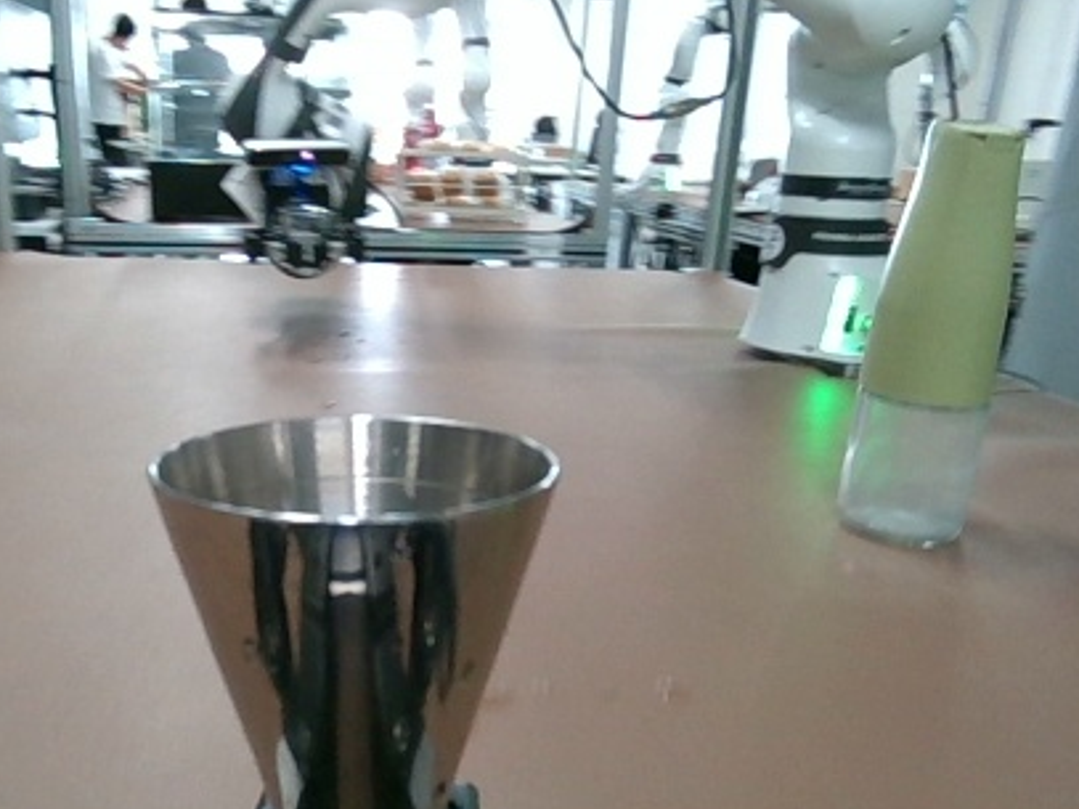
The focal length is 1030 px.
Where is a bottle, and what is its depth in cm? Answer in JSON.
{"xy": [929, 330], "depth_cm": 56.3}
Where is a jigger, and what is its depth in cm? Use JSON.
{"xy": [351, 560], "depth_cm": 10.5}
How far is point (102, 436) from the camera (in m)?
0.74
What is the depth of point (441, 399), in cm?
87.0
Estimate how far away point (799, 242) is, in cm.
105.0
